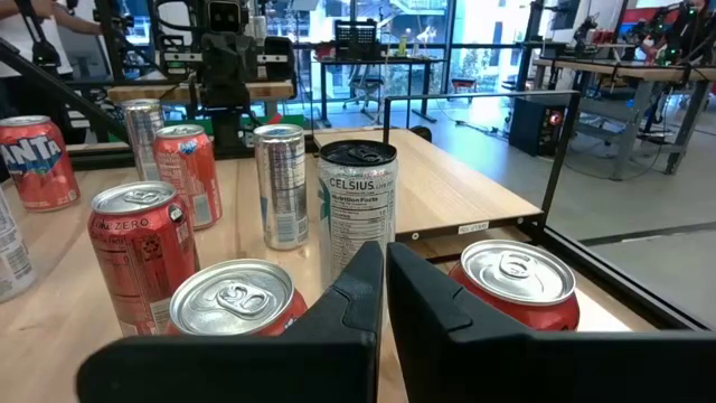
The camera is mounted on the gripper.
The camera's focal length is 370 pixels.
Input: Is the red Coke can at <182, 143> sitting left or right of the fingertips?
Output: left
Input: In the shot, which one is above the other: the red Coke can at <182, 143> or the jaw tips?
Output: the red Coke can at <182, 143>
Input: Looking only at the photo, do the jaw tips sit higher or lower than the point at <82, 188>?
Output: lower
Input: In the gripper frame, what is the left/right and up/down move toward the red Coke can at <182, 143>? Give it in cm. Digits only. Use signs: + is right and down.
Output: (-20.8, 3.1)
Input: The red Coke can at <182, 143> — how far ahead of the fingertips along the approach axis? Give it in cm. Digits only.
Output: 31.2
